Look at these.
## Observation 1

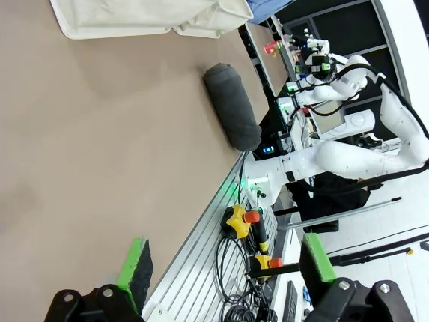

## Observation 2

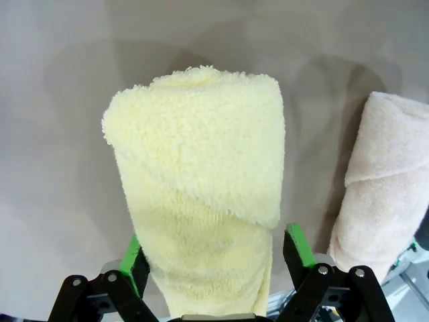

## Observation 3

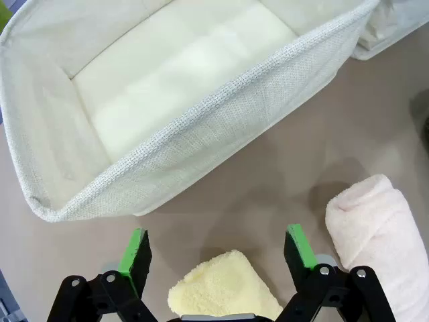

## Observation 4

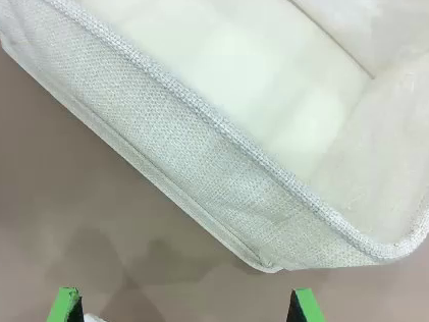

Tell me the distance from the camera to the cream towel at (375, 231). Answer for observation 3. approx. 0.157 meters
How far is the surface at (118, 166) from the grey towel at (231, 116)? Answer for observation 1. approx. 0.338 meters
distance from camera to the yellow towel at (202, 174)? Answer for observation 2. approx. 0.084 meters
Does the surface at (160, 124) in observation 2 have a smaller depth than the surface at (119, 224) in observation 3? yes
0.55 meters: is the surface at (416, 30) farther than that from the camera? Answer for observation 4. no
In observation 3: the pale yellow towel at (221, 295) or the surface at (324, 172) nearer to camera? the pale yellow towel at (221, 295)
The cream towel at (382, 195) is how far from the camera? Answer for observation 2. approx. 0.141 meters
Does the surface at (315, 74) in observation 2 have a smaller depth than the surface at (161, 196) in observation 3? yes
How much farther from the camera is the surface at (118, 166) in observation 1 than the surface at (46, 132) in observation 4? 0.085 meters
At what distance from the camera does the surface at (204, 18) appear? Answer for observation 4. approx. 0.273 meters
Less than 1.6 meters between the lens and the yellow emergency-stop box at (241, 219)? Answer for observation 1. yes
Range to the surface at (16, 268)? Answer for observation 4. approx. 0.210 meters
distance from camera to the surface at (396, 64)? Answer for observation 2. approx. 0.156 meters
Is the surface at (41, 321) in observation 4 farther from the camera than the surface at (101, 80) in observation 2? yes
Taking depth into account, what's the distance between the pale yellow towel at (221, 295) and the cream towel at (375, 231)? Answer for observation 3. approx. 0.130 meters
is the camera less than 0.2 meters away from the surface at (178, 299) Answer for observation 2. yes
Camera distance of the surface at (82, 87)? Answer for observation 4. approx. 0.181 meters
